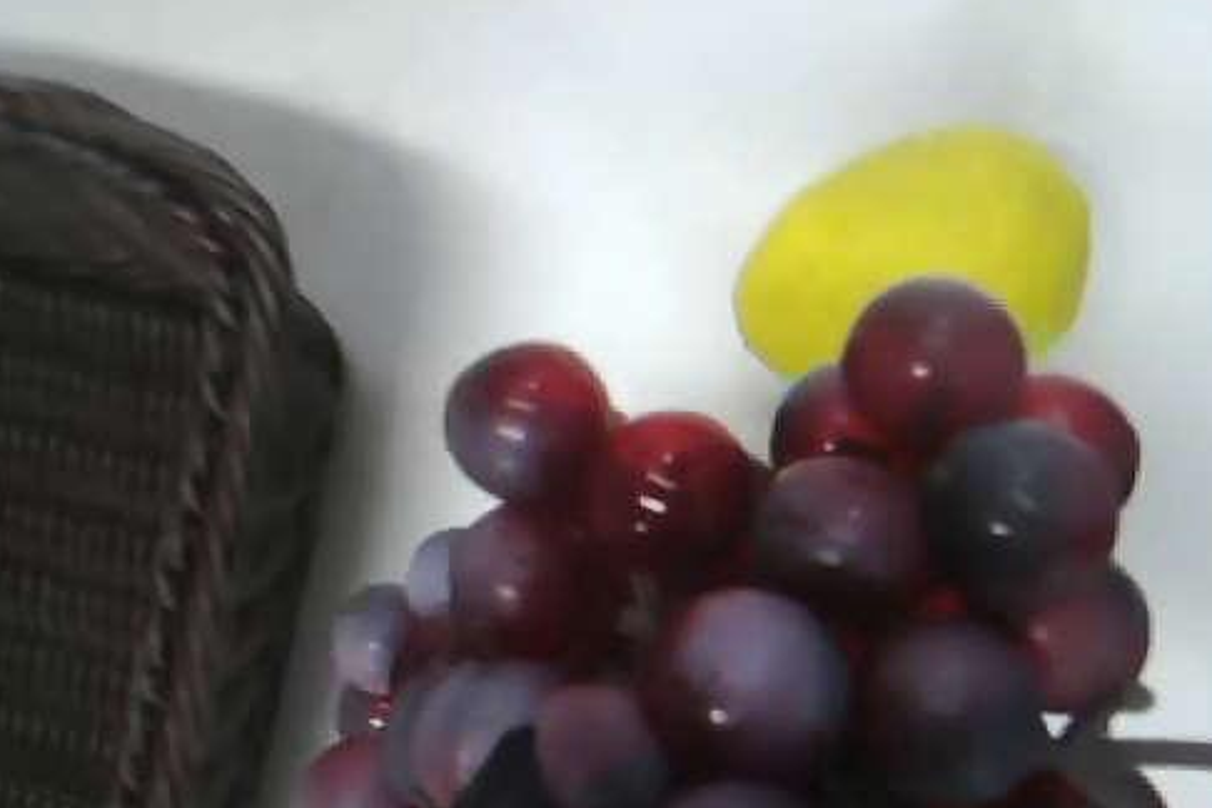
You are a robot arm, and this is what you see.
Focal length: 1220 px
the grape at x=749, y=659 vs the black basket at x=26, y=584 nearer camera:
grape
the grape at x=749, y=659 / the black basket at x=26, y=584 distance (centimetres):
35
